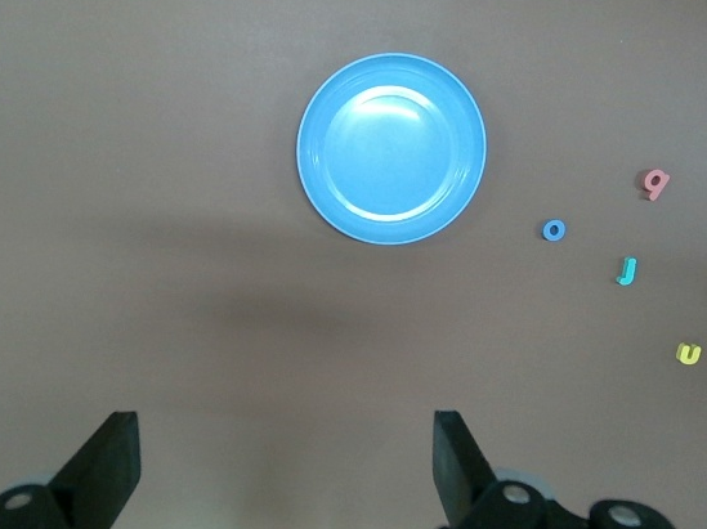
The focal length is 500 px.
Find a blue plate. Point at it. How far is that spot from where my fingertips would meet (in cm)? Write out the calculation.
Where the fingertips would meet: pixel (288, 422), depth: about 16.4 cm
Blue plate: pixel (390, 149), depth: about 53.4 cm
Forward = object depth - fingertip depth = 53.4 - 16.4 = 37.0 cm
Right of the fingertips: about 8.6 cm
Down from the fingertips: about -15.2 cm
Distance = sqrt(forward^2 + right^2 + down^2) = sqrt(37.0^2 + 8.6^2 + (-15.2)^2) = 40.9 cm
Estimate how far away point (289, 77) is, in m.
0.521
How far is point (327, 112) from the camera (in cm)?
51.9
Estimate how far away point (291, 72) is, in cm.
52.0
